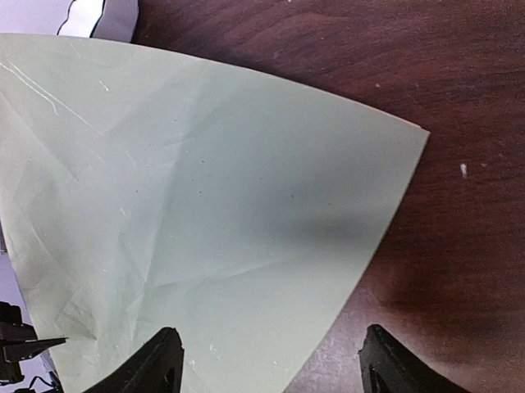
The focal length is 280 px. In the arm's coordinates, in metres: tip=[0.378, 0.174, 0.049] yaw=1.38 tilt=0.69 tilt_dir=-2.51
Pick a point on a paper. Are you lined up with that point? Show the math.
Paper: pixel (210, 200)
Where the gripper would land if lowered vertically: (310, 311)
Offset right in the image ≈ -0.058 m
Offset up in the image ≈ 0.055 m
Image right, in the arm's axes = (cos(yaw), sin(yaw)) = (cos(1.38), sin(1.38)) = (0.190, 0.982)
Image up, in the arm's axes = (-sin(yaw), cos(yaw)) = (-0.982, 0.190)
Move = offset right × image right + offset up × image up = -0.058 × (0.190, 0.982) + 0.055 × (-0.982, 0.190) = (-0.065, -0.047) m
New position = tip + move = (0.378, 0.174) + (-0.065, -0.047) = (0.313, 0.127) m
Length of the move = √((-0.065)² + (-0.047)²) = 0.080 m
Lined up (within 0.02 m)? 0.080 ≥ 0.02, so no
